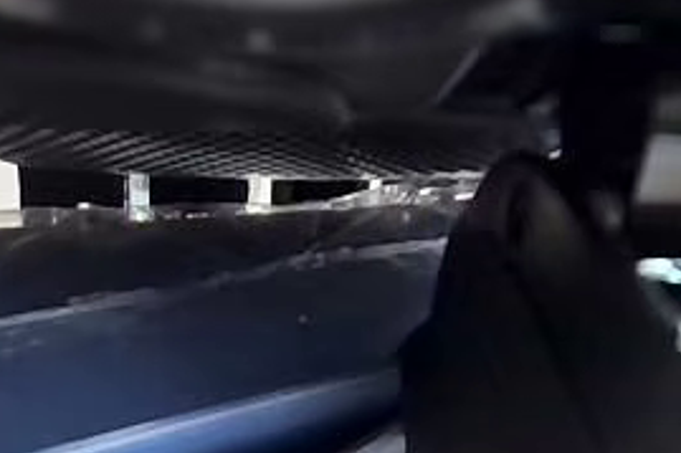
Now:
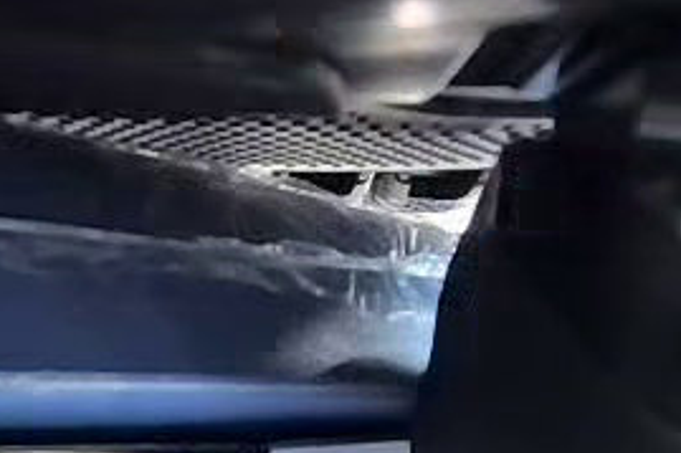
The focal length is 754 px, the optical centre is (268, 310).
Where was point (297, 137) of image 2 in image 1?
moved
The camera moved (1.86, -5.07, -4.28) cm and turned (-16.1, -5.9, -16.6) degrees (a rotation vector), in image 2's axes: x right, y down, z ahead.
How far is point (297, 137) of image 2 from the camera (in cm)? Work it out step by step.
Match in image 1: it moved, so can't triangulate
Estimated depth: about 7.6 cm
